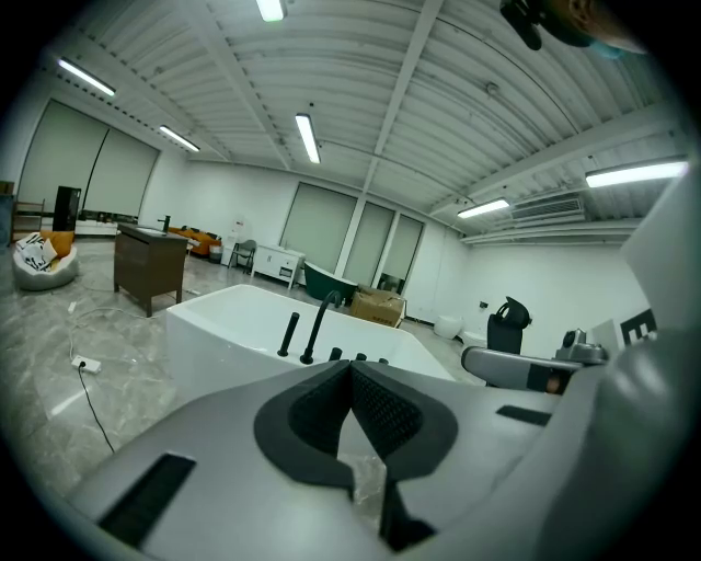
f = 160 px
**Seen from the camera, which is farther off, the surface at (412, 365) or the surface at (412, 208)?**
surface at (412, 208)

**Does the surface at (414, 228) lie beyond 2 meters of the camera? Answer yes or no.**
yes

**how far is the surface at (412, 208) from the surface at (286, 213) in real life
(Unit: metres) Just the number.**
3.13

**Estimate the camera's range to the surface at (227, 192). (Unit: metres) Just the number.**
3.50

**What is the distance between the surface at (285, 205) and the surface at (458, 258), measured point to point? (Unit: metres) Just the number.**
4.88

**Taking depth into account, what's the distance between the surface at (414, 228) and the surface at (227, 192)? (Unit: metres) Just the number.**
5.10

